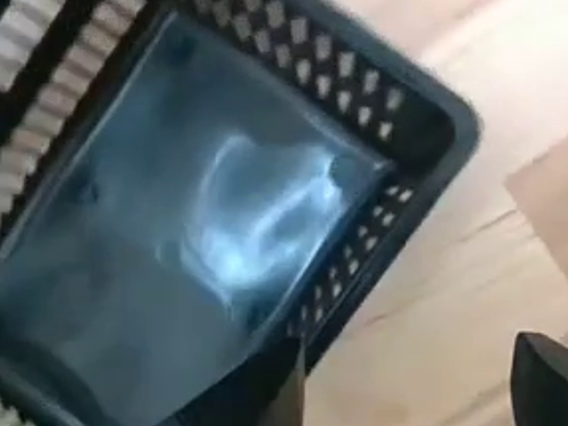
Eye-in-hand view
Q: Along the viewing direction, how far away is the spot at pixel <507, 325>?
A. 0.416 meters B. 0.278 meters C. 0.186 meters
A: C. 0.186 meters
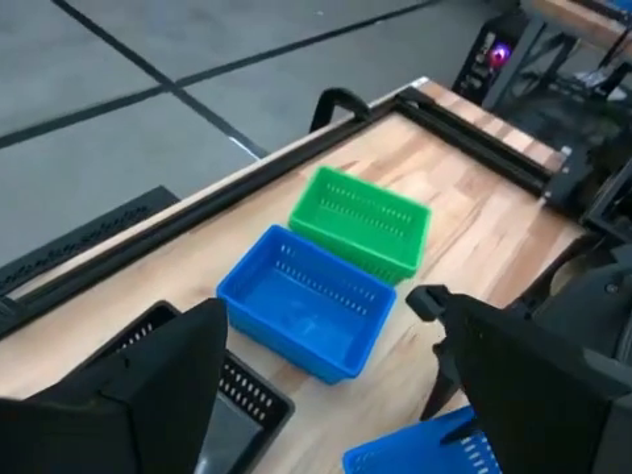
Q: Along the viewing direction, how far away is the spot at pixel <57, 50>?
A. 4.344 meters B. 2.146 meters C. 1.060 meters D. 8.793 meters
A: B. 2.146 meters
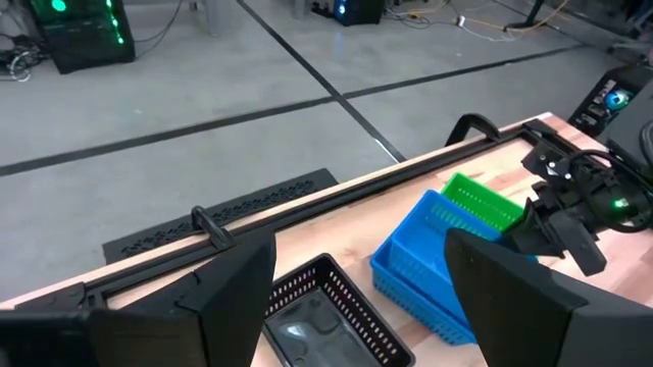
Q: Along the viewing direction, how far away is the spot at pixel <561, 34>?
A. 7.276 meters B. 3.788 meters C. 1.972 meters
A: B. 3.788 meters
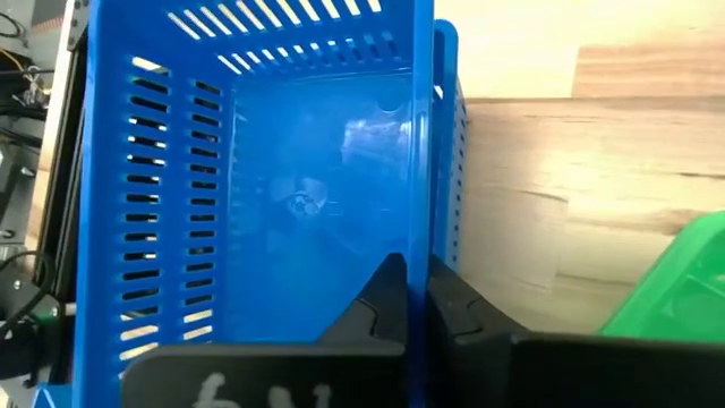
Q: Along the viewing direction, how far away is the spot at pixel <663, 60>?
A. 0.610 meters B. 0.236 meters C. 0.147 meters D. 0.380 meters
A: C. 0.147 meters
